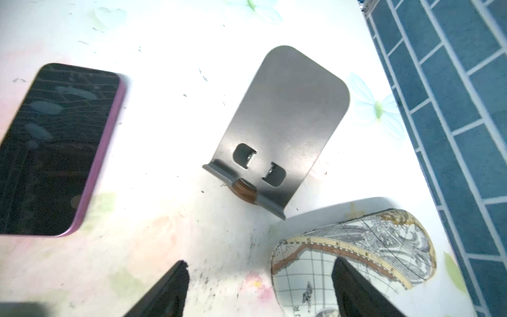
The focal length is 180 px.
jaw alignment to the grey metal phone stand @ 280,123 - Right by 1.9 cm and up by 5.4 cm
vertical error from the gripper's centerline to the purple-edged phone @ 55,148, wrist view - Up by 3.2 cm
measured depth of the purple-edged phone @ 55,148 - 15.1 cm
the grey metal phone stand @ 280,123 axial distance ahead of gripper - 6.7 cm
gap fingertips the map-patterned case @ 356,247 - 10.2 cm
